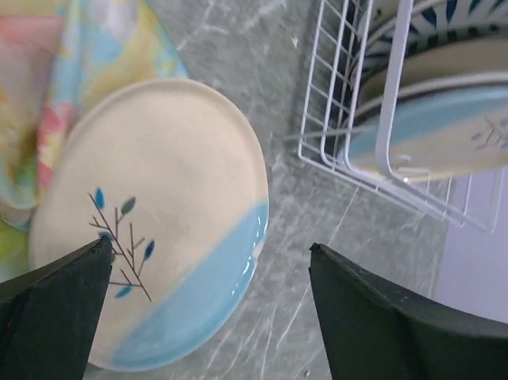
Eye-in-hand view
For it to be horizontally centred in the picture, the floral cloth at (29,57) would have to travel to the right.
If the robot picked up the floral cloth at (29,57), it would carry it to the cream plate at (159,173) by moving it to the right in the frame.
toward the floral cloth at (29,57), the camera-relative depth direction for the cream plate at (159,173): closer
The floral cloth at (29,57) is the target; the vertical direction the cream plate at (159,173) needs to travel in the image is up.
